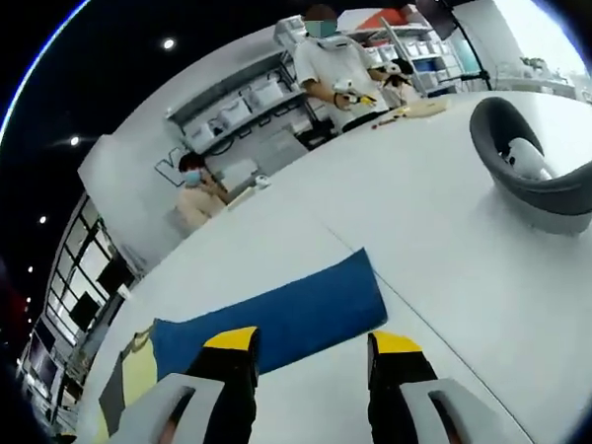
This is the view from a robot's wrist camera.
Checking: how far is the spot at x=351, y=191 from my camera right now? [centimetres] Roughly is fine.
36 centimetres
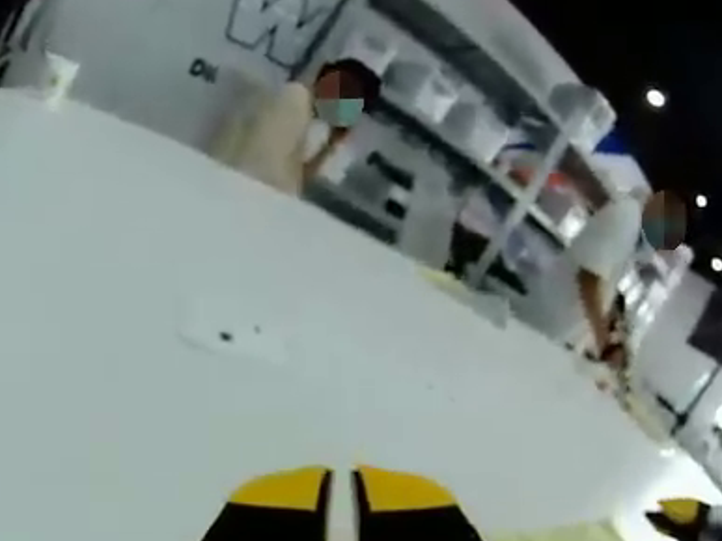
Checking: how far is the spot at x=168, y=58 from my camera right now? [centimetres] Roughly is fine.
187 centimetres
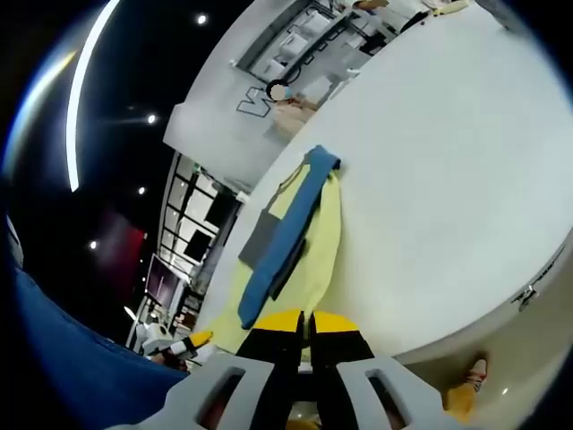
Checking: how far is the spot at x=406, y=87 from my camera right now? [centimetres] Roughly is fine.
23 centimetres
